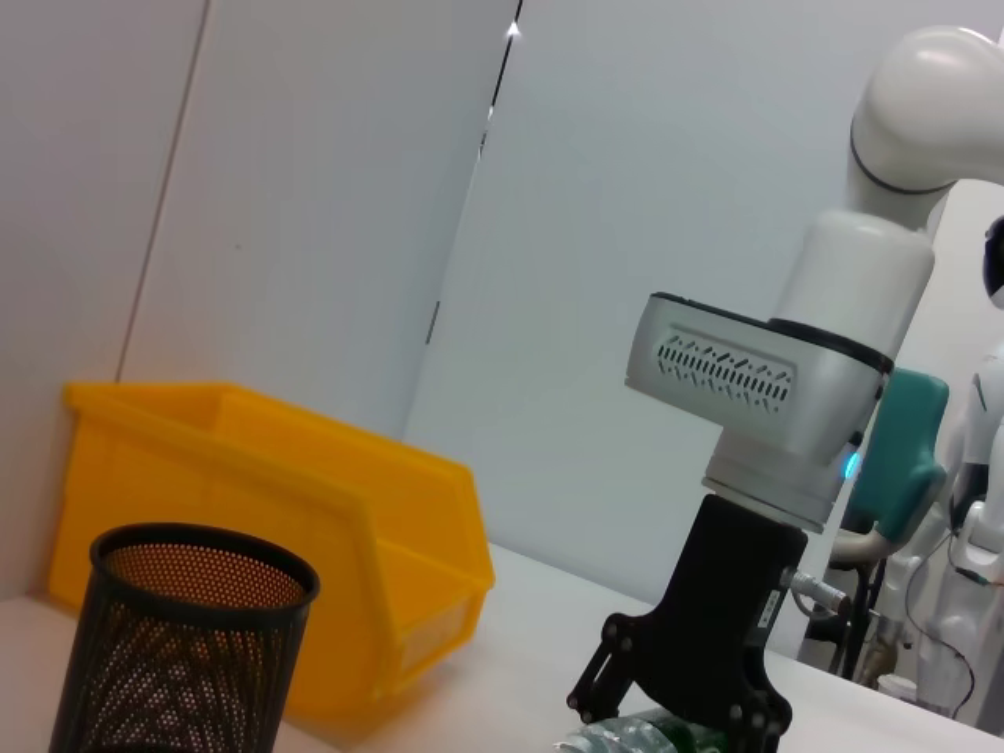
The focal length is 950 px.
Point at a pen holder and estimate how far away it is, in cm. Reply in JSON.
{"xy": [181, 661], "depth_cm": 32.5}
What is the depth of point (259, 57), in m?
0.57
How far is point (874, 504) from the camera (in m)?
1.67
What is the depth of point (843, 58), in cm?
79.8
